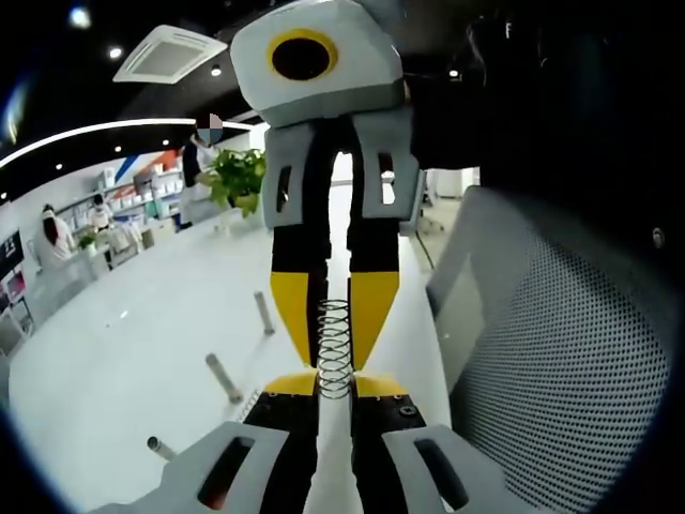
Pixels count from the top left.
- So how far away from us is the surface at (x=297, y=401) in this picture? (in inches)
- The surface at (x=297, y=401) sits about 2.9 inches away.
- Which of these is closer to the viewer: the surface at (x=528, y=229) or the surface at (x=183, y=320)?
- the surface at (x=528, y=229)
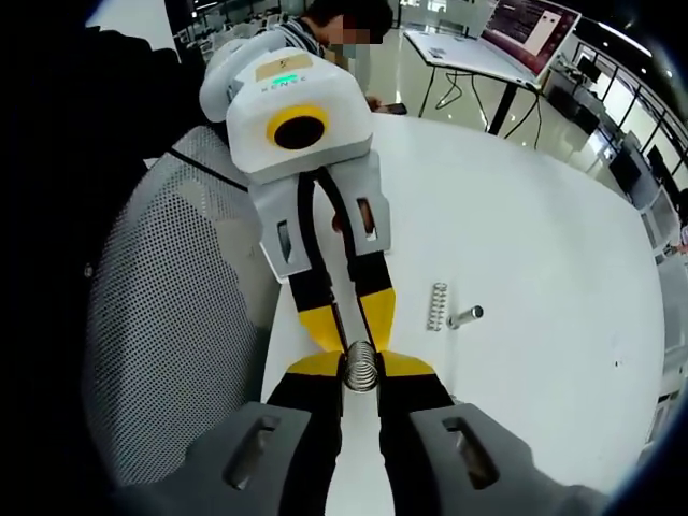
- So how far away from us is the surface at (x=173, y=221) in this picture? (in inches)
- The surface at (x=173, y=221) sits about 5.7 inches away.
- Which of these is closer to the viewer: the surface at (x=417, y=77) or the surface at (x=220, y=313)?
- the surface at (x=220, y=313)
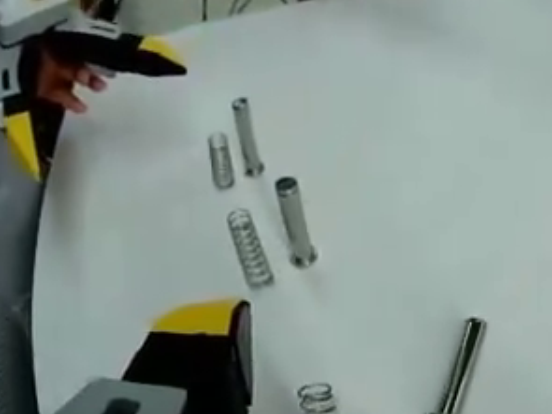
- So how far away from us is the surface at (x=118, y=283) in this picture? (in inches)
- The surface at (x=118, y=283) sits about 9.4 inches away.
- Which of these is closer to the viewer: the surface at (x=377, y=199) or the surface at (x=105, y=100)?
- the surface at (x=377, y=199)
